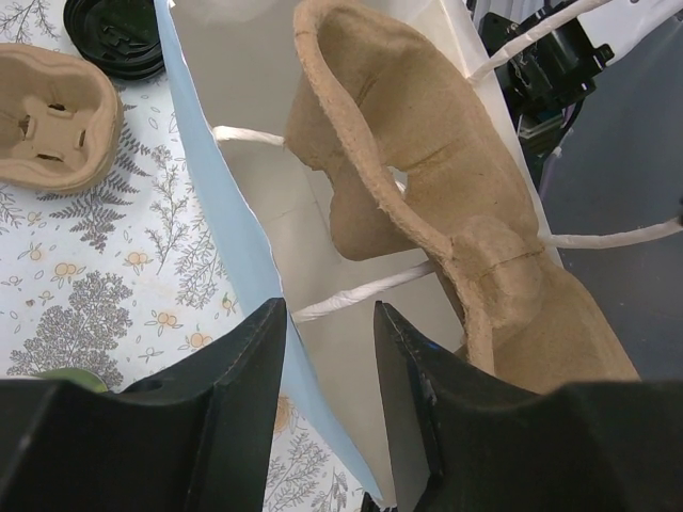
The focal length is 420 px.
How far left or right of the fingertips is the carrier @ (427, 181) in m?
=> 0.043 metres to the right.
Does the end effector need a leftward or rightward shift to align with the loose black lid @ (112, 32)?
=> Left.
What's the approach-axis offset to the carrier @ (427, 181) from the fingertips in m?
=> About 0.064 metres.
